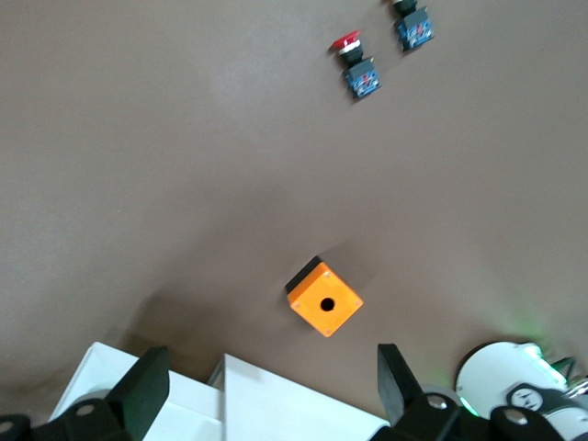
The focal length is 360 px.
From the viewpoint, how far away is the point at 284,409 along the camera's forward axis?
1.622 feet

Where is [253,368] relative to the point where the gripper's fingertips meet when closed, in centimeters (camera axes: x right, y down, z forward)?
(-5.5, 16.7, 38.3)

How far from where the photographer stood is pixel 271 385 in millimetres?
534

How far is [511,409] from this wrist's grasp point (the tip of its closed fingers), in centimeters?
9.6

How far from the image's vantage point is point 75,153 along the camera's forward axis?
449 millimetres

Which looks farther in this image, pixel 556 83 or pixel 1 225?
pixel 556 83

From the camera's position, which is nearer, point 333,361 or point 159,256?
point 159,256

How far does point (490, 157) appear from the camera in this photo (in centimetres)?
54.6

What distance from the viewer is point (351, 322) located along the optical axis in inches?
22.73

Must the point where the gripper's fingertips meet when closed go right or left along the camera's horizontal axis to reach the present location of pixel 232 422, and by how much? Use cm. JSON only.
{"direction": "left", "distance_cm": 6.3}

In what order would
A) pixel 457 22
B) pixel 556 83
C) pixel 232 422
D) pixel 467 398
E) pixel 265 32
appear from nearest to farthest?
pixel 232 422 < pixel 265 32 < pixel 457 22 < pixel 556 83 < pixel 467 398

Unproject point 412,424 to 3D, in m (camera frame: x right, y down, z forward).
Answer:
(0.031, 0.054, 0.094)

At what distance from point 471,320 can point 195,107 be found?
0.565 m

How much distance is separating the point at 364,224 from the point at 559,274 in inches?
15.13

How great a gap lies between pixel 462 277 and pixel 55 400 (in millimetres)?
663

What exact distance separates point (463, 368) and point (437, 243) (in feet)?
0.796

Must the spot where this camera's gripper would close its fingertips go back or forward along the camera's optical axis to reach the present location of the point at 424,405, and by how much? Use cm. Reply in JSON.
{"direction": "back", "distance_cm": 6.1}

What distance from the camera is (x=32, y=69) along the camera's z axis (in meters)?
0.418

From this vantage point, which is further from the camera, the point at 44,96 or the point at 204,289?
the point at 204,289

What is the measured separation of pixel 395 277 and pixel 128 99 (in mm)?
460

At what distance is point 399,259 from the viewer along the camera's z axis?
564mm

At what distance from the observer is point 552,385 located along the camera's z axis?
0.557 meters

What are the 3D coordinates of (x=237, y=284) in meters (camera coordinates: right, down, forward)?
(-0.087, 0.093, 0.528)

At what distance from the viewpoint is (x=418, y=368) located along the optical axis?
0.623m

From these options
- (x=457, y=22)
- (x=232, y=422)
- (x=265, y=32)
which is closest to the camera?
(x=232, y=422)

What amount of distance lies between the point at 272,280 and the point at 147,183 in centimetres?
22.4

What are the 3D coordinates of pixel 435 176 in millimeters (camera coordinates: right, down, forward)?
(211, -69, 538)
